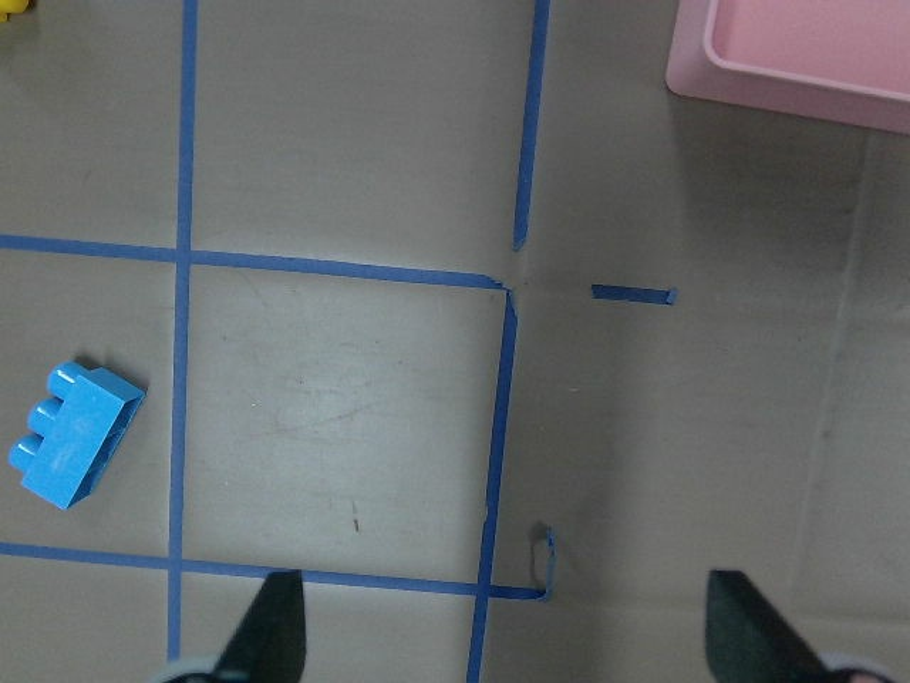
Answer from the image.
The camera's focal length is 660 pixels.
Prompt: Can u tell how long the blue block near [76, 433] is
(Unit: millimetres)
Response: 104

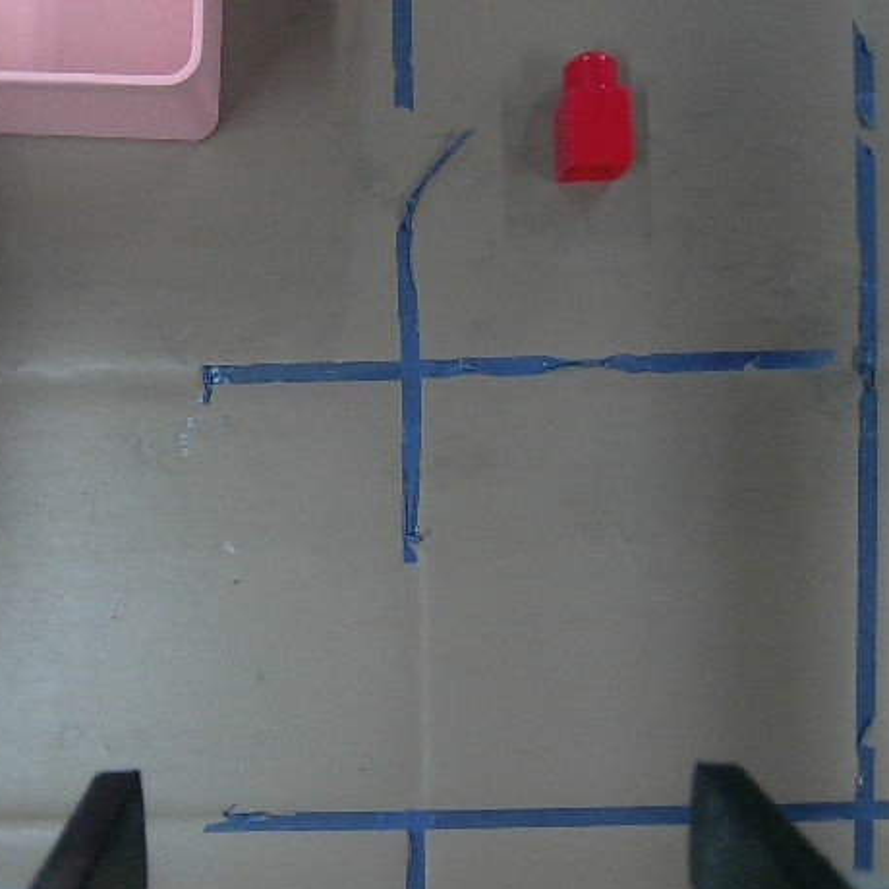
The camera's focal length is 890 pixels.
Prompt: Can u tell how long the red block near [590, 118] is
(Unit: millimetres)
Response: 63

